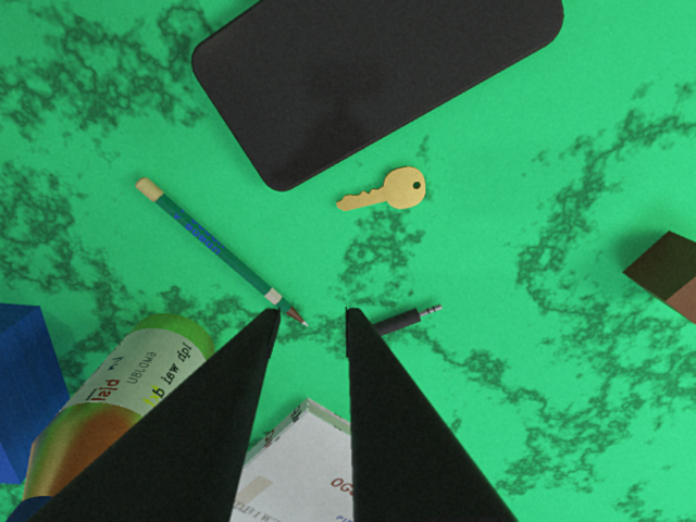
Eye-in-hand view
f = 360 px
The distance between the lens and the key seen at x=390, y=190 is 178mm.
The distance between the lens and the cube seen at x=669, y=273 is 180mm.
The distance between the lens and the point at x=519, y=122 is 168mm.
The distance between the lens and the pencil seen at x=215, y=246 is 187mm.
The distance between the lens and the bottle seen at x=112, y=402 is 153mm.
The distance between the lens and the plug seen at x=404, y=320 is 207mm.
